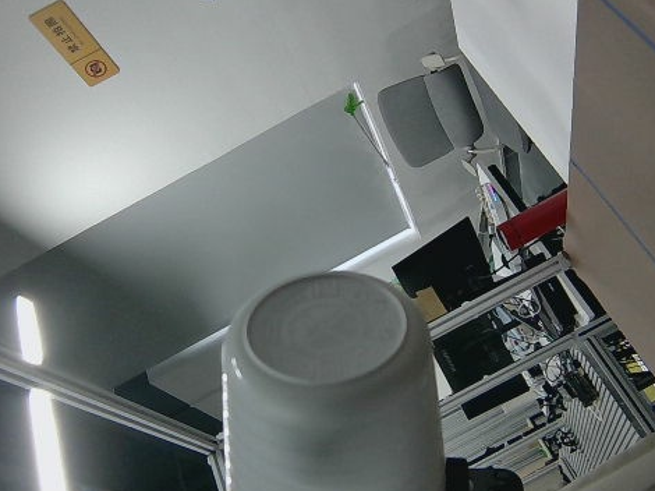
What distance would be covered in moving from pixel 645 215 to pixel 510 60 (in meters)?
0.649

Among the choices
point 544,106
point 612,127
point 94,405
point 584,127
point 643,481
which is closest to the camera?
point 612,127

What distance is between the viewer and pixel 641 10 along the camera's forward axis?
27.07 inches

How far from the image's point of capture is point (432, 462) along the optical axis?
20.0 centimetres

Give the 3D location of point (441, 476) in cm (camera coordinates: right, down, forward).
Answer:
(3.7, 7.5, 20.9)

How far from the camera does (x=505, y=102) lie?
1647 millimetres

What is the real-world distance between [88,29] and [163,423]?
2034 millimetres

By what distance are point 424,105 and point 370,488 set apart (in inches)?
121.03

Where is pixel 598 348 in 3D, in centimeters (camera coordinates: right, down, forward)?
(82.0, 31.0, 191.6)

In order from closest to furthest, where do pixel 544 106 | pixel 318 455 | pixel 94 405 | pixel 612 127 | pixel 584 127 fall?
pixel 318 455 < pixel 612 127 < pixel 584 127 < pixel 94 405 < pixel 544 106

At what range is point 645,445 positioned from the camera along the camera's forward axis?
1729 mm

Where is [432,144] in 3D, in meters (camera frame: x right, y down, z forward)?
(0.527, -0.506, 3.201)

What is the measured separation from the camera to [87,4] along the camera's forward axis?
2.651m

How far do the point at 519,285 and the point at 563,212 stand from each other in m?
0.189

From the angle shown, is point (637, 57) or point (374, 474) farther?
point (637, 57)

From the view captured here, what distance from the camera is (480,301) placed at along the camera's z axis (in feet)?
4.706

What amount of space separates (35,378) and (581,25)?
3.000 feet

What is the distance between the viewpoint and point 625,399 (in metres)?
1.818

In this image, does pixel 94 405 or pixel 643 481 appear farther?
pixel 643 481

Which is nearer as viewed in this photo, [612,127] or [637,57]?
[637,57]

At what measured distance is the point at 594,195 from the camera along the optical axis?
43.12 inches

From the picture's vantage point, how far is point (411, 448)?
0.610 feet

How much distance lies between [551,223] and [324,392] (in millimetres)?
1288
